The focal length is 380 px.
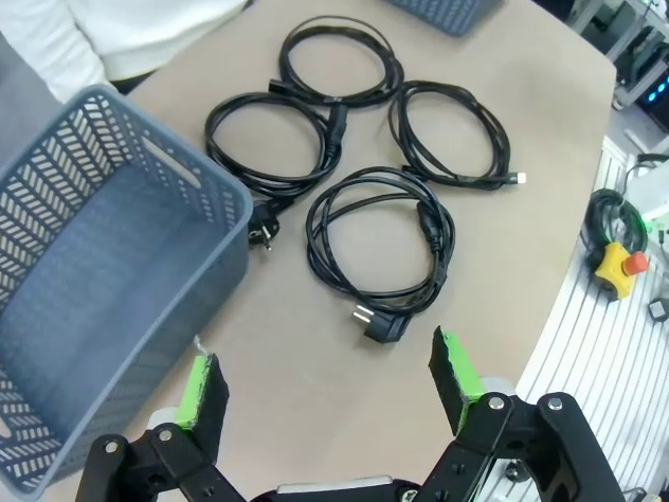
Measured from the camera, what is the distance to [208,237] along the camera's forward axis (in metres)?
0.382

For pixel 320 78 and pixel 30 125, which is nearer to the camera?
pixel 320 78

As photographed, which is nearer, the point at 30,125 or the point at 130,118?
the point at 130,118

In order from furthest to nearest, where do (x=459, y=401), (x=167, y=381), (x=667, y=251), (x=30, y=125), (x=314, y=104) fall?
(x=30, y=125) > (x=667, y=251) > (x=314, y=104) > (x=167, y=381) > (x=459, y=401)

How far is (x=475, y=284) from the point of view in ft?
1.337

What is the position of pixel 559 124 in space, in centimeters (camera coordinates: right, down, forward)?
(36.2, -20.5, 52.3)

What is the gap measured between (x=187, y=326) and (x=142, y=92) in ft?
1.103

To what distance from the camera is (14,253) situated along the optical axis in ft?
0.991

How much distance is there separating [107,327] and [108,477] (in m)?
0.316

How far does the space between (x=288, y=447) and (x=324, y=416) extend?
0.149 ft

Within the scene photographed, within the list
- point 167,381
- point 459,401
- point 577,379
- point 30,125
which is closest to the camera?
point 459,401

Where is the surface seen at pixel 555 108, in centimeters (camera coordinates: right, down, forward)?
(36.6, -23.8, 53.5)

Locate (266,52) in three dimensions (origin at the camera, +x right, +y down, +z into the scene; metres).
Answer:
(-0.096, -0.280, 0.486)

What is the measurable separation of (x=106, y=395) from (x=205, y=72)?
0.420 meters

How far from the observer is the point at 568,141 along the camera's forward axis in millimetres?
513

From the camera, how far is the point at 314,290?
382 millimetres

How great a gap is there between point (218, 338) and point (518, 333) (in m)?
0.322

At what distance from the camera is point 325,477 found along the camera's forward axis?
32.0 cm

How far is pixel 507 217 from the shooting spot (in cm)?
44.4

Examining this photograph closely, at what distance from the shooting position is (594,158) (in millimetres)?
512

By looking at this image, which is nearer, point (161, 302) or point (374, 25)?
point (161, 302)

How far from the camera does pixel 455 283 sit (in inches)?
15.93

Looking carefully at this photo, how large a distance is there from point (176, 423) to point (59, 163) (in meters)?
0.338
